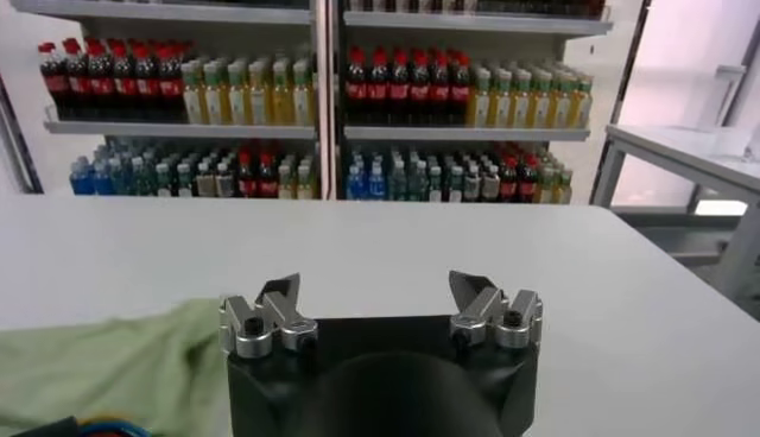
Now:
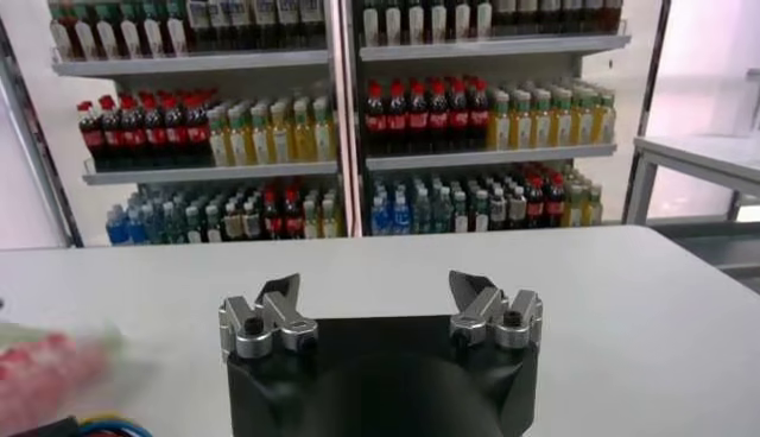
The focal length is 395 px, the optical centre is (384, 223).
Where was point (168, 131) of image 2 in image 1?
[138, 82]
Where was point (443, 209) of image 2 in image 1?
[418, 183]
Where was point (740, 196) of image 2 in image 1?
[701, 190]
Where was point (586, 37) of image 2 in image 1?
[570, 20]
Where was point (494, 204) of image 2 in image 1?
[468, 181]
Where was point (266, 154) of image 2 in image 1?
[242, 115]
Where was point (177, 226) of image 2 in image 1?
[146, 182]
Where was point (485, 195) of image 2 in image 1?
[460, 171]
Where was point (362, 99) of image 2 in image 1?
[344, 65]
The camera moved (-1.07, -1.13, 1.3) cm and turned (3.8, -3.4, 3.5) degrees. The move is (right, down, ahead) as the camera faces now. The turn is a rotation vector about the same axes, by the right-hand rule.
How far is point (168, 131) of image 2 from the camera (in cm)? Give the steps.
Same point in image 1: (138, 82)
Lens distortion: small
Without the rotation = (138, 82) rotated by (-3.8, 3.4, -3.5) degrees = (167, 129)
Disparity in y = 129 - 131 = -2 px, too small to triangulate
Depth ≈ 133.7 cm
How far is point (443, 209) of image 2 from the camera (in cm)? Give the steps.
Same point in image 1: (418, 183)
Lens distortion: small
Without the rotation = (418, 183) rotated by (-3.8, 3.4, -3.5) degrees = (440, 206)
Disparity in x = 440 - 443 = -3 px, too small to triangulate
Depth ≈ 142.5 cm
